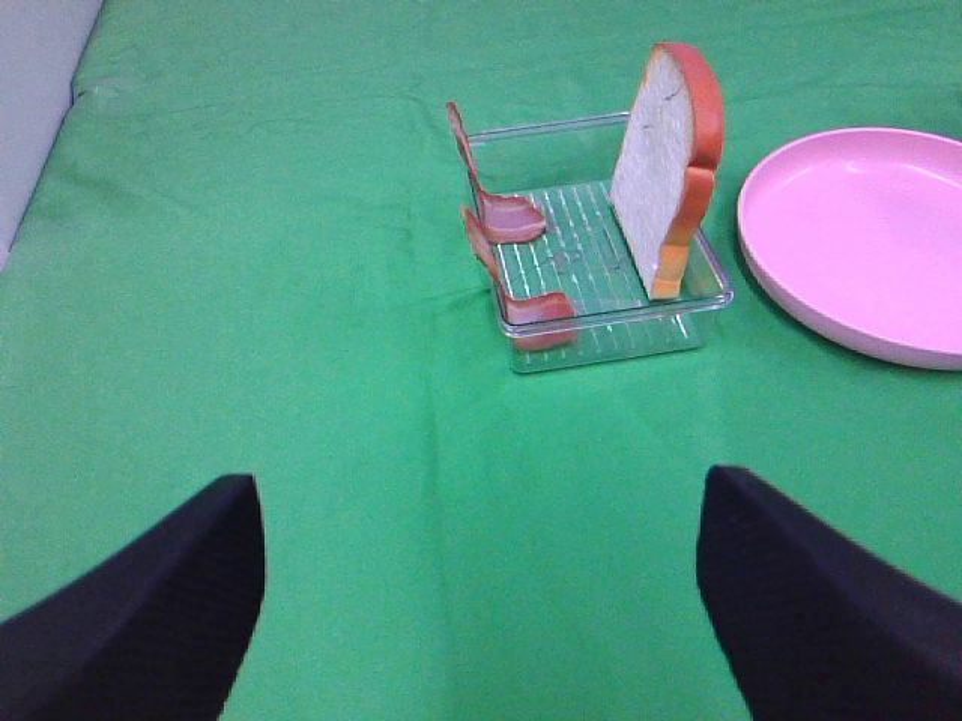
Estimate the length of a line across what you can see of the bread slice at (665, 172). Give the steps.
Actual span: about 13.2 cm
Edge pixels: (638, 271), (700, 51)
Span in pixels = sqrt((700 - 638)^2 + (271 - 51)^2) = 229 px
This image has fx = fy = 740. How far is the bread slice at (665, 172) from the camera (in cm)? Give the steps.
Depth = focal length * actual span / span in pixels = 740 * 13.2 / 229 = 42.7 cm
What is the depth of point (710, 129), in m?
0.371
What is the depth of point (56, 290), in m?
0.509
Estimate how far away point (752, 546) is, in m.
0.101
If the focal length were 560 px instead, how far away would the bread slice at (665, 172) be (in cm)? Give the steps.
Depth = focal length * actual span / span in pixels = 560 * 13.2 / 229 = 32.3 cm
